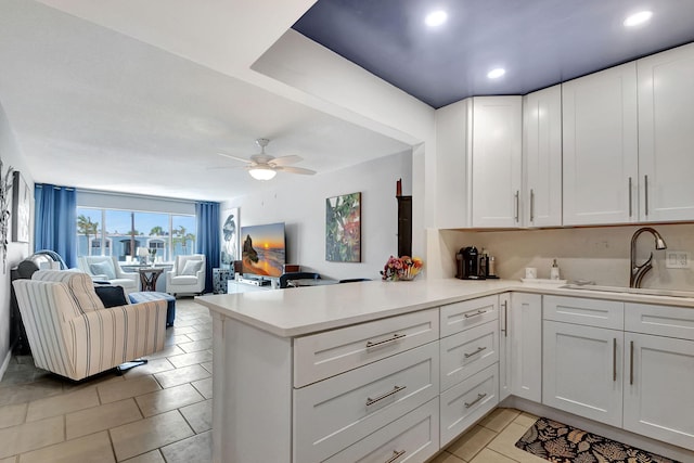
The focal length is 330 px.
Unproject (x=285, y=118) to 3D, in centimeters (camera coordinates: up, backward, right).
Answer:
(104, -306, -57)

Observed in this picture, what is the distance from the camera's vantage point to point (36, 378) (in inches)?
111

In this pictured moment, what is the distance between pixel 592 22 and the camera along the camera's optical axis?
175 cm

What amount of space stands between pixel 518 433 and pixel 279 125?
308cm

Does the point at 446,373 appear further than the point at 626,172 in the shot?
No

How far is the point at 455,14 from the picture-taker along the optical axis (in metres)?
1.69

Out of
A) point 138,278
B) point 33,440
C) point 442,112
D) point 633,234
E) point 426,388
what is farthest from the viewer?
point 138,278

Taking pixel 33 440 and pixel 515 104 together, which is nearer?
pixel 33 440

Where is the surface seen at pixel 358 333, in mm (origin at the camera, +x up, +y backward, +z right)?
(-392, -1271, 44)

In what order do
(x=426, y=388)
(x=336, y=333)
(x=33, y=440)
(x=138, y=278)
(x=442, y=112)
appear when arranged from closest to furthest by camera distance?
(x=336, y=333), (x=426, y=388), (x=33, y=440), (x=442, y=112), (x=138, y=278)

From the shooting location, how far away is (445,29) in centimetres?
181

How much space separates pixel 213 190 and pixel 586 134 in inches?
247

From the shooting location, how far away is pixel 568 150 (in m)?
2.35

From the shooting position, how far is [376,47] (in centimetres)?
197

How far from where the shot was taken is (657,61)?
202 centimetres

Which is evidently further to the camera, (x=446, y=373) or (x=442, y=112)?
(x=442, y=112)

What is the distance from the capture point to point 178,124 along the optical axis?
319 cm

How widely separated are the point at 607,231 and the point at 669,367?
994 millimetres

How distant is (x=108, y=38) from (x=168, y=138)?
1.81 m

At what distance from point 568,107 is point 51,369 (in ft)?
14.9

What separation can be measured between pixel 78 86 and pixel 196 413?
2.52m

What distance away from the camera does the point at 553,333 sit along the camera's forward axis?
211 centimetres

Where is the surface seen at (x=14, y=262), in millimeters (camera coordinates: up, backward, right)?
(-345, -3623, -3642)
